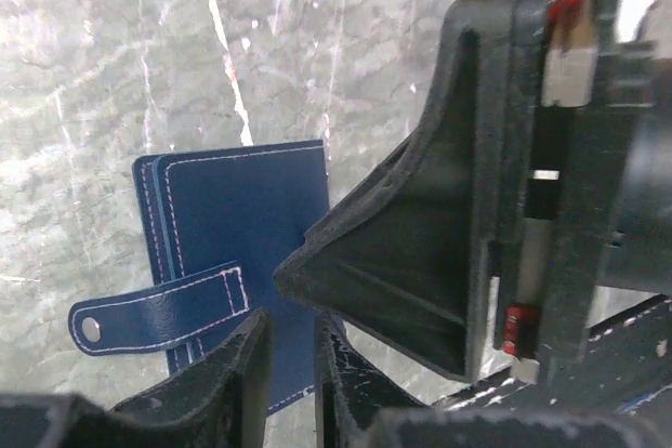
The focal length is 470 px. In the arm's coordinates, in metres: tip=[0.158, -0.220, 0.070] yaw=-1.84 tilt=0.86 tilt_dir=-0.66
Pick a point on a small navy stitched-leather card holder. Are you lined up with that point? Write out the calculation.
Small navy stitched-leather card holder: pixel (231, 202)
Spot straight below the gripper: (242, 287)
Error right in the picture: about -0.011 m
Error up in the picture: about 0.036 m
Picture right, in the arm's axes = (cos(yaw), sin(yaw)) = (cos(-1.84), sin(-1.84)) = (-0.266, -0.964)
Picture up, in the arm's axes = (-sin(yaw), cos(yaw)) = (0.964, -0.266)
Move = error right * picture right + error up * picture up = -0.011 * (-0.266, -0.964) + 0.036 * (0.964, -0.266) = (0.038, 0.001) m
Target = tip + move = (0.158, -0.220) + (0.038, 0.001) = (0.196, -0.219) m
Distance to move = sqrt(0.038^2 + 0.001^2) = 0.038 m
Lined up (within 0.02 m)? 0.038 >= 0.02, so no
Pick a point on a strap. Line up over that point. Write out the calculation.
Strap: pixel (139, 321)
Spot straight below the gripper: (242, 287)
Error right in the picture: about -0.045 m
Error up in the picture: about -0.003 m
Picture right, in the arm's axes = (cos(yaw), sin(yaw)) = (cos(-1.84), sin(-1.84)) = (-0.266, -0.964)
Picture up, in the arm's axes = (-sin(yaw), cos(yaw)) = (0.964, -0.266)
Move = error right * picture right + error up * picture up = -0.045 * (-0.266, -0.964) + (-0.003) * (0.964, -0.266) = (0.009, 0.044) m
Target = tip + move = (0.158, -0.220) + (0.009, 0.044) = (0.167, -0.176) m
Distance to move = sqrt(0.009^2 + 0.044^2) = 0.045 m
Lined up to begin with (within 0.02 m)? 0.045 >= 0.02, so no
